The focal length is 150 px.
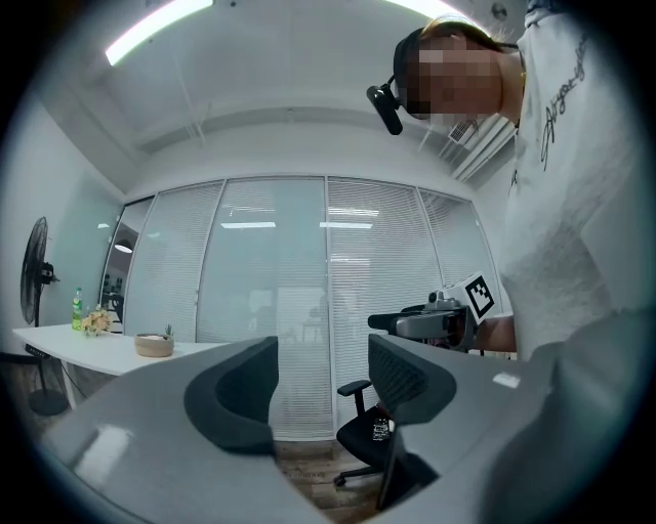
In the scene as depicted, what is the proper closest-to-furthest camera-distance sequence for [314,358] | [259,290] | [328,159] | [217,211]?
[314,358], [259,290], [217,211], [328,159]

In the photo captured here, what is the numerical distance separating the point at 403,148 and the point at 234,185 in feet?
7.80

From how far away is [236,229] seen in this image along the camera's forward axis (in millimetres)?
1256

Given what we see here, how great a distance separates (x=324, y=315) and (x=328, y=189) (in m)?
1.20

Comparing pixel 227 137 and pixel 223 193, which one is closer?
pixel 223 193

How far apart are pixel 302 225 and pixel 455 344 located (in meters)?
1.31

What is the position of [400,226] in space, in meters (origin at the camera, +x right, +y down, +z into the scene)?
(0.710, -0.345, 1.453)

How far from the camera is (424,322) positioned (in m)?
0.15

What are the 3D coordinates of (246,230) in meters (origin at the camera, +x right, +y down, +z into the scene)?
(-0.735, -0.269, 1.262)

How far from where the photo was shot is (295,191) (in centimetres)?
144.3

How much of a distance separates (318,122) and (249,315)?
2.71 meters

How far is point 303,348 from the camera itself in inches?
40.37

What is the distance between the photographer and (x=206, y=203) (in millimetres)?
1320

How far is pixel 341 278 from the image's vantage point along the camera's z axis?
1218mm

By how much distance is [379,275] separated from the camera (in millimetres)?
1264

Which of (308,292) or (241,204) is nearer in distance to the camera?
(308,292)

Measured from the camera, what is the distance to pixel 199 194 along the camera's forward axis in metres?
1.35
